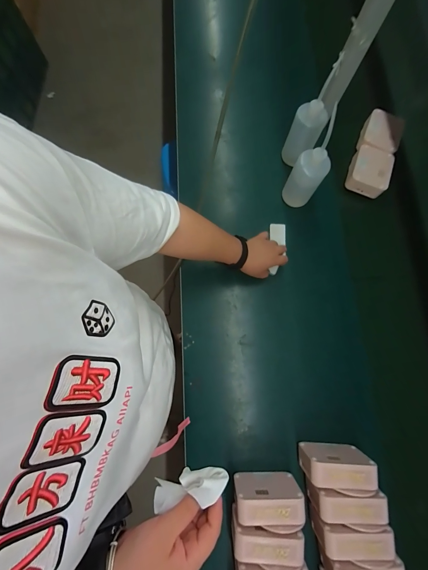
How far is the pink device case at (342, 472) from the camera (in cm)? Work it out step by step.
Endpoints: (299, 465), (377, 471)
Physical size ≈ 15.9 cm
Size in pixels = √((377 - 299)² + (471 - 465)²) = 78 px
Focal length ≈ 260 px
Depth = focal length · physical size / size in pixels = 260 · 15.9 / 78 = 53.0 cm
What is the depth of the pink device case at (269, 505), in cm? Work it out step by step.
Endpoints: (235, 501), (304, 501)
Physical size ≈ 13.8 cm
Size in pixels = 304 - 235 = 69 px
Depth = focal length · physical size / size in pixels = 260 · 13.8 / 69 = 52.0 cm
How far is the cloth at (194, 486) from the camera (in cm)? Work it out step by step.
Endpoints: (154, 492), (227, 484)
Physical size ≈ 9.4 cm
Size in pixels = √((227 - 154)² + (492 - 484)²) = 73 px
Depth = focal length · physical size / size in pixels = 260 · 9.4 / 73 = 33.5 cm
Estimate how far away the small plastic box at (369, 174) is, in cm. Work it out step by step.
Endpoints: (378, 149), (361, 195)
Physical size ≈ 13.6 cm
Size in pixels = √((378 - 361)² + (195 - 149)²) = 49 px
Depth = focal length · physical size / size in pixels = 260 · 13.6 / 49 = 72.2 cm
